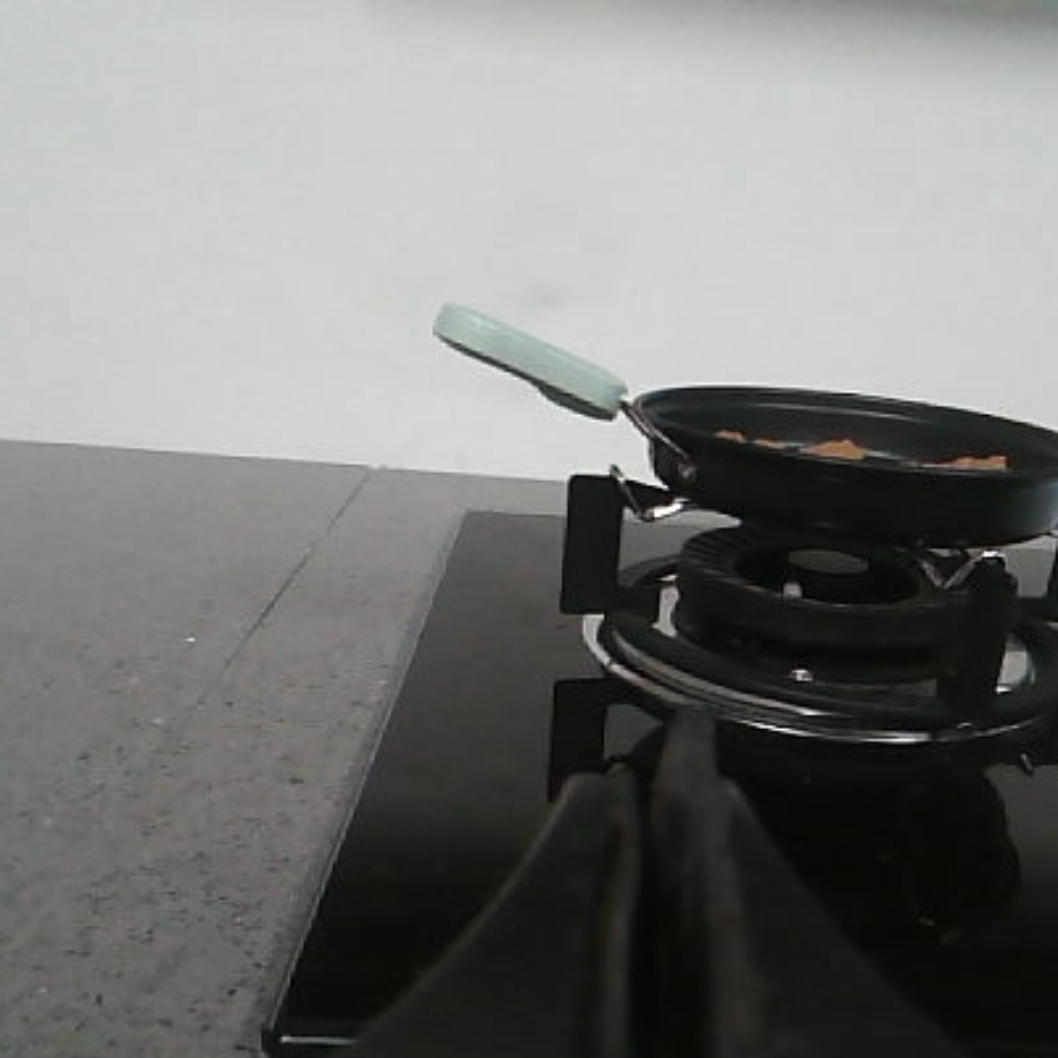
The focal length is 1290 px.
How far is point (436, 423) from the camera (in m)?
0.736
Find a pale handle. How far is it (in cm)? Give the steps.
Position in the image: (531, 357)
Edges: (440, 316), (621, 407)
Apparent span = √((621 − 440)² + (407 − 316)²) = 203 px
True span ≈ 6.3 cm
Depth = focal length × true span / apparent span = 1290 × 6.3 / 203 = 40.0 cm
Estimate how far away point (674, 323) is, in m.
0.725
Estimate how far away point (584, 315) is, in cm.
72.1
